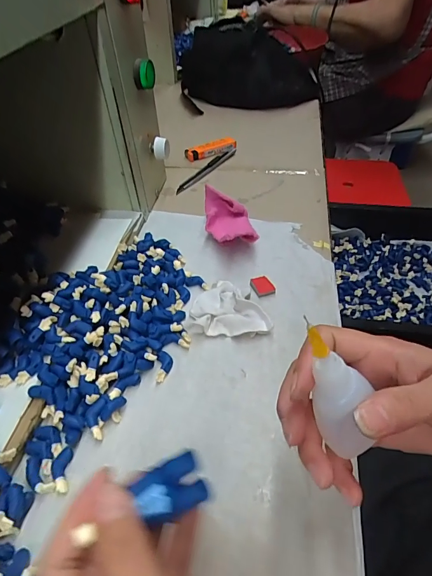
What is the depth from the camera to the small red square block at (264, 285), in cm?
37.0
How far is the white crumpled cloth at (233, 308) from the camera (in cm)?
34.7
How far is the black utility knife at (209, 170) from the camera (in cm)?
53.8
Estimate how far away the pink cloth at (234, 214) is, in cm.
42.4
